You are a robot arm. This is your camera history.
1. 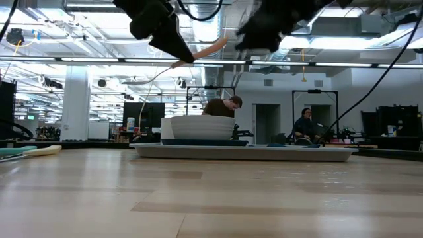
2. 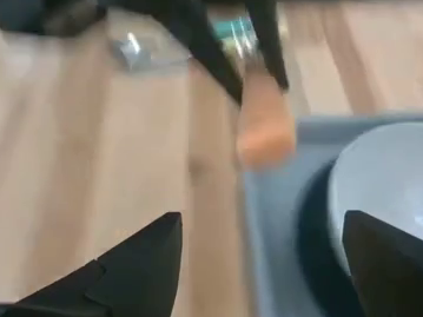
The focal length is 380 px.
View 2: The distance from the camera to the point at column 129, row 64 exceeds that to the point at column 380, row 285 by 38.8 cm.
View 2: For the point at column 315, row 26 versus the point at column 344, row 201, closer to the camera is the point at column 344, row 201.
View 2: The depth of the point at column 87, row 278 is 6.7 cm.
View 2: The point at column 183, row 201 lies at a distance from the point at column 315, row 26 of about 31.5 cm.
